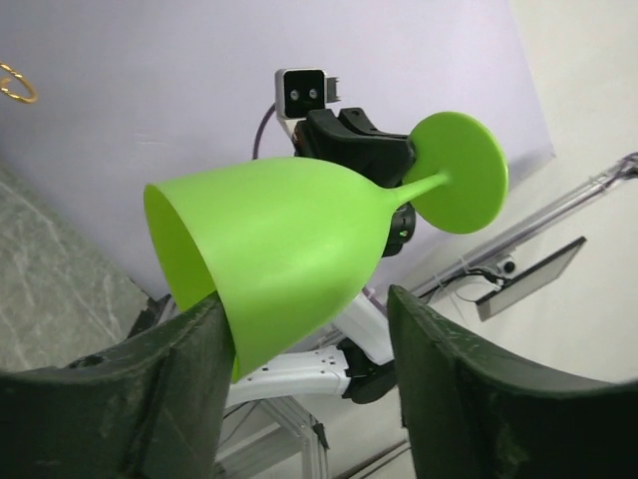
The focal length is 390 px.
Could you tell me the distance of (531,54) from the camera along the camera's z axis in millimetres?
766

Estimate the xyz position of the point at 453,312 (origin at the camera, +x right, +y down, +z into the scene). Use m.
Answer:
(0.349, 0.183, 1.007)

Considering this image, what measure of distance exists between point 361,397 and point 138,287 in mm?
465

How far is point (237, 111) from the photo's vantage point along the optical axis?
679 mm

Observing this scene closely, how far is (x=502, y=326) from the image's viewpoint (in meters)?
1.089

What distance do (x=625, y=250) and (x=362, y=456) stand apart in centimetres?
100.0

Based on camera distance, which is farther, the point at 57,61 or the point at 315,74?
the point at 57,61

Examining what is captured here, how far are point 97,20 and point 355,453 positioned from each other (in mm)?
1330

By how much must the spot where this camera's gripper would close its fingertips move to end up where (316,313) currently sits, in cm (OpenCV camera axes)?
(-0.2, 0.9, 0.3)

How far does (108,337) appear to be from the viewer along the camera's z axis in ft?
2.015

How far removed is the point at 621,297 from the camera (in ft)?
3.596

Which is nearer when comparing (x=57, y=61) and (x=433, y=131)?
(x=433, y=131)

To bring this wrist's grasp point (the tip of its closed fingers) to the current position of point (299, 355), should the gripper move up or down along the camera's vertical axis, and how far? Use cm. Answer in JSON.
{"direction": "down", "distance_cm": 15.6}

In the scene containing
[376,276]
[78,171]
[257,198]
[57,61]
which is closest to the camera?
[257,198]

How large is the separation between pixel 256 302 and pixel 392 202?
9.2cm

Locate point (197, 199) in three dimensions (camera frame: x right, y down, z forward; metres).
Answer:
(-0.042, -0.015, 0.137)

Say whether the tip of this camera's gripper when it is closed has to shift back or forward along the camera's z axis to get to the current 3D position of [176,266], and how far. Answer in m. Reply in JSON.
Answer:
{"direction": "forward", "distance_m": 0.044}

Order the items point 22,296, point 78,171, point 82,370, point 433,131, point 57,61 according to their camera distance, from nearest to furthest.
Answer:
point 82,370, point 433,131, point 22,296, point 57,61, point 78,171

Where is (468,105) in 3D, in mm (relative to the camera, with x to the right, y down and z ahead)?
(298, -272, 772)

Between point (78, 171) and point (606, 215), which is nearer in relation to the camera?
point (78, 171)

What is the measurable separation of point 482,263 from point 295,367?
45.7 centimetres

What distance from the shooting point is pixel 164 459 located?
7.9cm

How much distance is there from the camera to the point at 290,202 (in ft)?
0.486

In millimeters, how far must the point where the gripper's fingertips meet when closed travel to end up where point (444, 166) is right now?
129

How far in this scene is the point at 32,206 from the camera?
0.635 metres

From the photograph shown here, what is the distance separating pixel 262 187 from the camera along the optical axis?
5.87 inches

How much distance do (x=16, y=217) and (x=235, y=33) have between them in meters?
0.448
